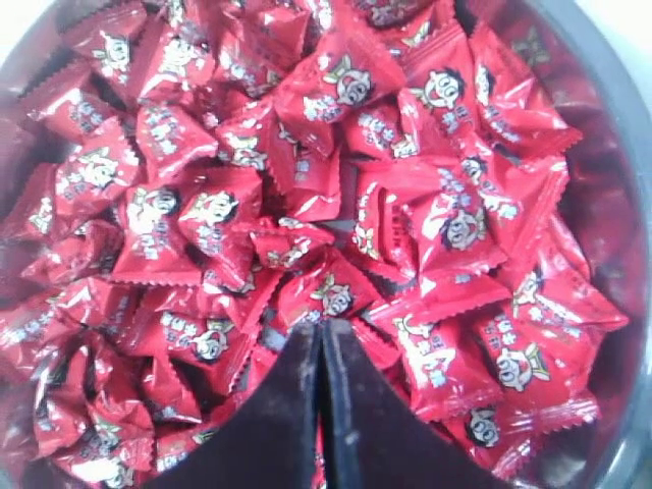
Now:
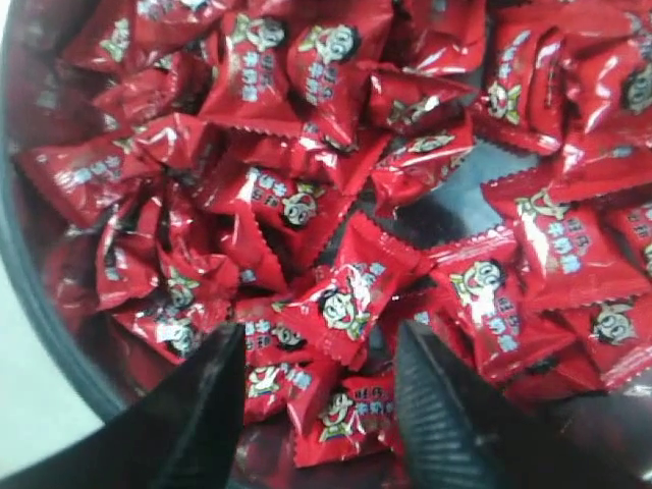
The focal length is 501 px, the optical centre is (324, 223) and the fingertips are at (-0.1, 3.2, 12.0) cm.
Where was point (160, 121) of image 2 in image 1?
[77, 286]
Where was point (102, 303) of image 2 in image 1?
[40, 450]
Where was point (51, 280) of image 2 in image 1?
out of view
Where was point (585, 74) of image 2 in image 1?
[416, 220]
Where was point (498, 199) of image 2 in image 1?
[380, 320]
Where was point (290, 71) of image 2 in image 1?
[184, 232]
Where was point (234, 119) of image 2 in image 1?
[143, 275]
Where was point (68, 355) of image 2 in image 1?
out of view
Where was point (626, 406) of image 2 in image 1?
out of view
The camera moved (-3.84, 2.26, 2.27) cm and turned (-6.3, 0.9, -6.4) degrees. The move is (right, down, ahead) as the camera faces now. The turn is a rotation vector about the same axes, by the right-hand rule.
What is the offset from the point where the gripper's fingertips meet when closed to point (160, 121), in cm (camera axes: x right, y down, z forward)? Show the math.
Same point in image 1: (77, 286)
Lens distortion: small
With the camera's turn undone = (77, 286) rotated by (6.3, -0.9, 6.4) degrees = (66, 203)
Disparity in x = 66 - 160 = -94 px
Pixels from centre = 66 - 324 = -258 px
Depth = (focal length * move right - pixels from centre * move ahead) / disparity = (501 * (-3.84) - (-258) * 2.27) / (-94) = (-1923.84 - (-585.66)) / (-94) = -1338.18 / (-94) = 14.2 cm
Right of the camera = (x - centre x) * depth / focal length = (160 - 324) * 14.2 / 501 = -4.6 cm
Down from the camera = (y - centre y) * depth / focal length = (121 - 223) * 14.2 / 501 = -2.9 cm
Offset = (right, down, depth) - fingertips = (-4.6, -2.9, 14.2) - (-0.1, 3.2, 12.0) = (-4.5, -6.1, 2.2) cm
Between the fingers? no
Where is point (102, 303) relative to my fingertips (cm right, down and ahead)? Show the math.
Same point in image 1: (40, 450)
Lens distortion: small
With the camera's turn undone = (40, 450) rotated by (6.3, -0.9, 6.4) degrees = (21, 356)
Disparity in x = 21 - 102 = -81 px
Pixels from centre = 21 - 324 = -303 px
Depth = (focal length * move right - pixels from centre * move ahead) / disparity = (501 * (-3.84) - (-303) * 2.27) / (-81) = (-1923.84 - (-687.81)) / (-81) = -1236.03 / (-81) = 15.3 cm
Right of the camera = (x - centre x) * depth / focal length = (102 - 324) * 15.3 / 501 = -6.8 cm
Down from the camera = (y - centre y) * depth / focal length = (303 - 223) * 15.3 / 501 = 2.4 cm
Offset = (right, down, depth) - fingertips = (-6.8, 2.4, 15.3) - (-0.1, 3.2, 12.0) = (-6.7, -0.8, 3.3) cm
Between the fingers? no
